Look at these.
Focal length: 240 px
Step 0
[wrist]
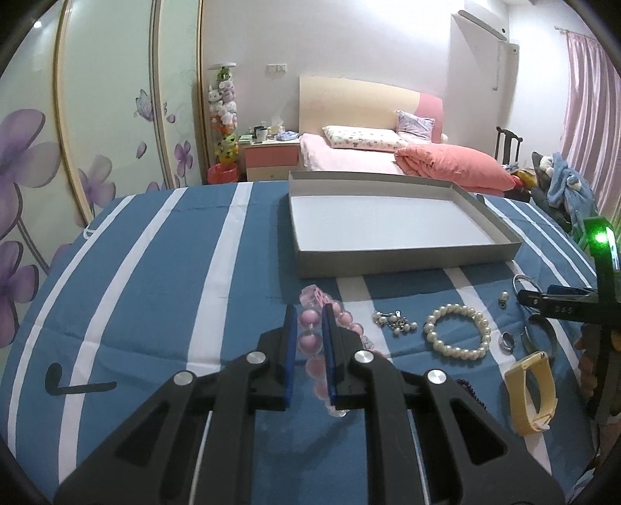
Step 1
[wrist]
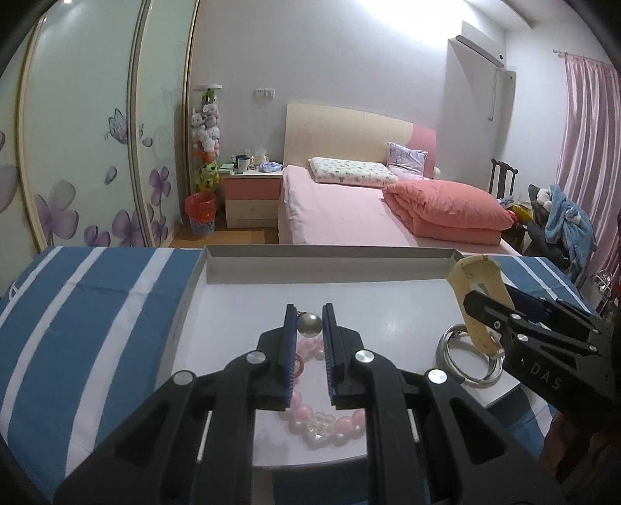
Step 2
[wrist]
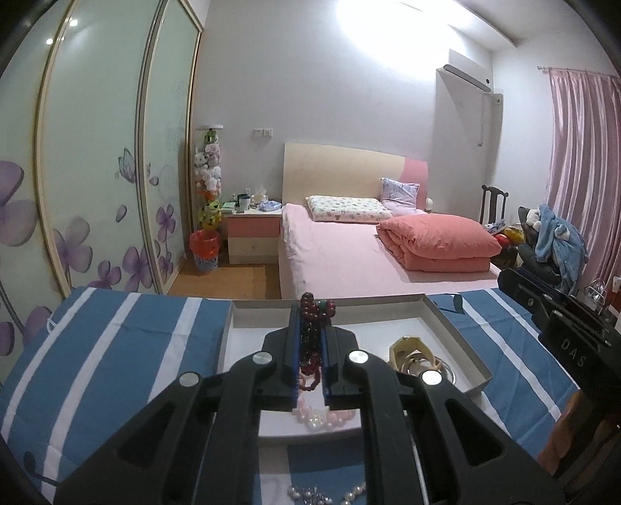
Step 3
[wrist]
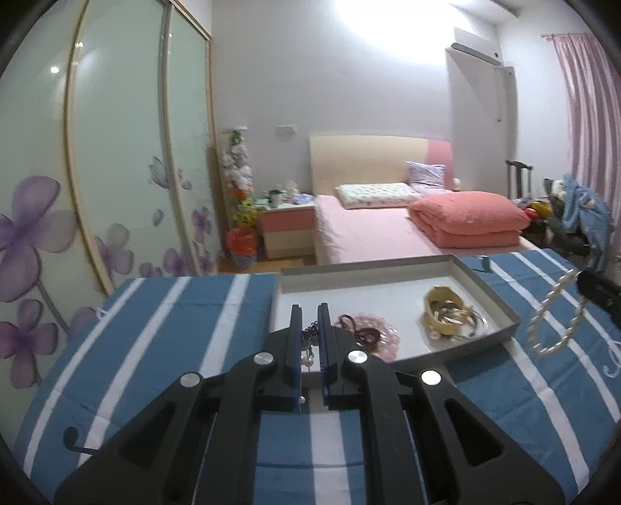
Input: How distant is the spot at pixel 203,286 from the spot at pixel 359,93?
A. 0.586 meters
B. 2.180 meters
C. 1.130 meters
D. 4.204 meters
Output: B
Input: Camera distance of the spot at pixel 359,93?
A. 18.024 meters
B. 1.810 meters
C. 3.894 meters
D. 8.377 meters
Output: B
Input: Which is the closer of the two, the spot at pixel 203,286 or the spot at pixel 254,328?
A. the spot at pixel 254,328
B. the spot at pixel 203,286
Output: A
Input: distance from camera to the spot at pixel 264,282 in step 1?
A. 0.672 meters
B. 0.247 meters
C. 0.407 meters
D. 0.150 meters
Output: B
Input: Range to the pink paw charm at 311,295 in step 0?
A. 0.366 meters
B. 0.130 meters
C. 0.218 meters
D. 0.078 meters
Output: B
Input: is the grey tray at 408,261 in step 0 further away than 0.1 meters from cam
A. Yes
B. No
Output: A
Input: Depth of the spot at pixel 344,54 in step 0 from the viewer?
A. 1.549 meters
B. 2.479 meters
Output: A
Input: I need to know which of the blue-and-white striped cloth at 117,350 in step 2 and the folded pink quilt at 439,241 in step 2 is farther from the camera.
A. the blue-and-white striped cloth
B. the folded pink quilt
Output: B
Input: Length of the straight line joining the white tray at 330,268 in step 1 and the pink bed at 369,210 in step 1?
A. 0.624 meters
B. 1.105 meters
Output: B
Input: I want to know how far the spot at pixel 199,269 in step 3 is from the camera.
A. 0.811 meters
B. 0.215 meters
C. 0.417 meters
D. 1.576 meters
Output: D
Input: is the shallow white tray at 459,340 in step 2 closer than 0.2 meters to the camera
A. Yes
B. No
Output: B
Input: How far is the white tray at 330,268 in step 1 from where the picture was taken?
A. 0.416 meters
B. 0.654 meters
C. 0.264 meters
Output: C
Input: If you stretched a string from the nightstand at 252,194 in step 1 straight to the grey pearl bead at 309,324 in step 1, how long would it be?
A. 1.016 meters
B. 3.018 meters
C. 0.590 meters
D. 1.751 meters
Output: D
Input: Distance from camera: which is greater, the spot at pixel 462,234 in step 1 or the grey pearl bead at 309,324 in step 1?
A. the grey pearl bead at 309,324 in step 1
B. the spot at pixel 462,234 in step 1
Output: B
